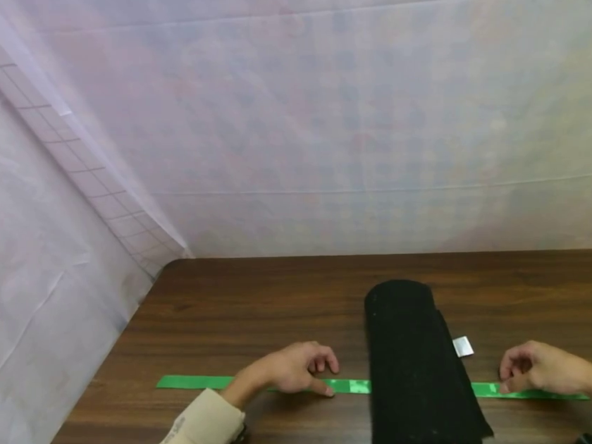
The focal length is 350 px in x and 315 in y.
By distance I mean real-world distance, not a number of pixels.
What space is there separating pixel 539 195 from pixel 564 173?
57mm

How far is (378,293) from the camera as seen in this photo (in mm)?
566

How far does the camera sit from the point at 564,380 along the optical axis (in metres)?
0.40

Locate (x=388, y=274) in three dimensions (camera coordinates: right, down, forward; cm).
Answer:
(19.4, 12.3, 70.8)

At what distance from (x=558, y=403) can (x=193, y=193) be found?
68.4cm

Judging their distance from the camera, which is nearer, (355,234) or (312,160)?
(312,160)

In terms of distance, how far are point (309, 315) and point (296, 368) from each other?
17.5 cm

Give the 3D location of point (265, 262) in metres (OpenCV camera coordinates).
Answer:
(-0.067, 0.100, 0.799)

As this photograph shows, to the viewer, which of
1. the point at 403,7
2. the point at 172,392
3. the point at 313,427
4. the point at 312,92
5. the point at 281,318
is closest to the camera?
the point at 403,7

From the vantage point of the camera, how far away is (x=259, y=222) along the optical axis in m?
0.70

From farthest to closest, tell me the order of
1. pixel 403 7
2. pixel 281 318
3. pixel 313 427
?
pixel 281 318 → pixel 313 427 → pixel 403 7

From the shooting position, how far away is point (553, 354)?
42.3 centimetres

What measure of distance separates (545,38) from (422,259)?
489 mm

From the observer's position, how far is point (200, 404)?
17.40 inches

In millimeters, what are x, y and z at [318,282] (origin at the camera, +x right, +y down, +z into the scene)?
(48, 140, 722)

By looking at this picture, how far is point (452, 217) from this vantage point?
614 mm

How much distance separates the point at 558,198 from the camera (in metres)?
0.56

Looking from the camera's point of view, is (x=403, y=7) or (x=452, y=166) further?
(x=452, y=166)

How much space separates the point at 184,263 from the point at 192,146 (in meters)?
0.37

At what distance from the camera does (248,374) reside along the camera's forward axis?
464mm

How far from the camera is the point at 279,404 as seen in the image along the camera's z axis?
0.52 metres

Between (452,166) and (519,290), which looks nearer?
(452,166)

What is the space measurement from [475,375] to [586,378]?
15.5 centimetres
